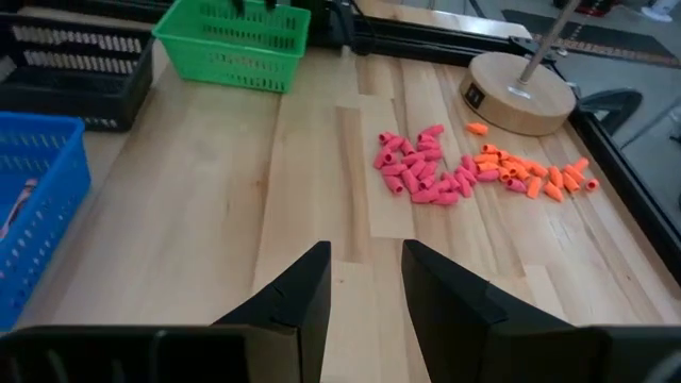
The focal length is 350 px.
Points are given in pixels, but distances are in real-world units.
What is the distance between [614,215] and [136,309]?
1.498 ft

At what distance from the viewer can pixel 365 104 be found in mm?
417

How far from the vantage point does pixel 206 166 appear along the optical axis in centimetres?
32.1

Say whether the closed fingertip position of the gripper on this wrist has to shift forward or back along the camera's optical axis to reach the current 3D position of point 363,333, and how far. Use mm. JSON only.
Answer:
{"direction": "forward", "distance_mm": 139}

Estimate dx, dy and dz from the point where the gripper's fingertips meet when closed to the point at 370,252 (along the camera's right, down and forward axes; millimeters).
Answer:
(16, 31, 182)

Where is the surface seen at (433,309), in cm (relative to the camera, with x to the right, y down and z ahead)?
(2.2, 2.7, 8.1)

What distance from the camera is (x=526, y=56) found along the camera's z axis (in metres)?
0.522

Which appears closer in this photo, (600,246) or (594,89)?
(600,246)

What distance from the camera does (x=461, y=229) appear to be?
0.321 meters

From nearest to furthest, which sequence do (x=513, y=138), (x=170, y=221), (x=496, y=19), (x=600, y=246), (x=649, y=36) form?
(x=170, y=221) → (x=600, y=246) → (x=513, y=138) → (x=496, y=19) → (x=649, y=36)

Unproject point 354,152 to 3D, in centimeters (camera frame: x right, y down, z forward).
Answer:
(1.6, -4.3, 36.3)

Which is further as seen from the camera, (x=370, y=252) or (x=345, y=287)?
(x=370, y=252)

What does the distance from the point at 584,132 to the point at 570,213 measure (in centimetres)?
15.1

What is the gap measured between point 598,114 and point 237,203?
48.8 cm

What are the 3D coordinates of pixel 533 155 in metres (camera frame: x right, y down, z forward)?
(0.230, -0.045, 0.406)

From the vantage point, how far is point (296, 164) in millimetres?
339

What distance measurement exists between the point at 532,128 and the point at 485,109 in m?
0.060

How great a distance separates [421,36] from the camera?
0.520m

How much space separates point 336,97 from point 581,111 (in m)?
0.318

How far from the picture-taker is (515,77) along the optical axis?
1.465 feet

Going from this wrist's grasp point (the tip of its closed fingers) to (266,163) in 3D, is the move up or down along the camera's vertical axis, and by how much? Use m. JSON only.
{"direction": "up", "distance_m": 0.048}

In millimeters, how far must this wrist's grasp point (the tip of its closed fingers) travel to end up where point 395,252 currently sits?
192

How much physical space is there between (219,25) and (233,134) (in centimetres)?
18.2

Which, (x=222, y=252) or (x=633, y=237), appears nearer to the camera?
(x=222, y=252)

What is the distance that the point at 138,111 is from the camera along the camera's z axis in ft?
1.150

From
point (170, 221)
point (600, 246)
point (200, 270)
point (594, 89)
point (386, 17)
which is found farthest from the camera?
point (594, 89)

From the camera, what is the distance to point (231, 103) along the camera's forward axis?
38.0 cm
